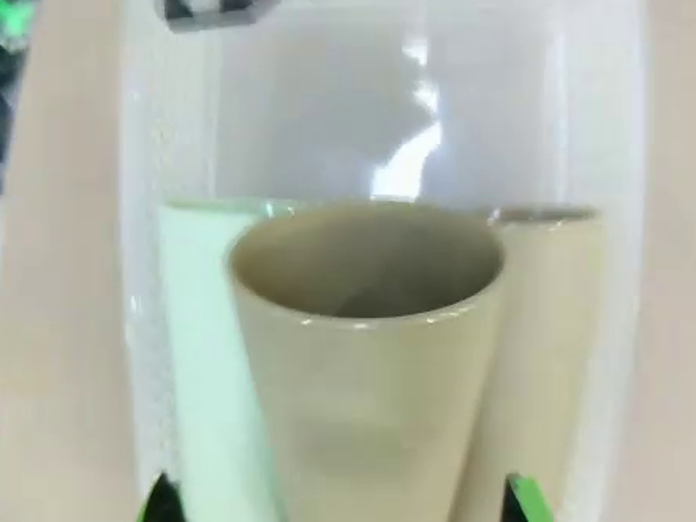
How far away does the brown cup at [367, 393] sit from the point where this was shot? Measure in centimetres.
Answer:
approximately 15.0 centimetres
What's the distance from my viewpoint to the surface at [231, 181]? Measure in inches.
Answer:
approximately 12.8 inches
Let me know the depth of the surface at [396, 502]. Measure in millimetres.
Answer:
approximately 172 millimetres
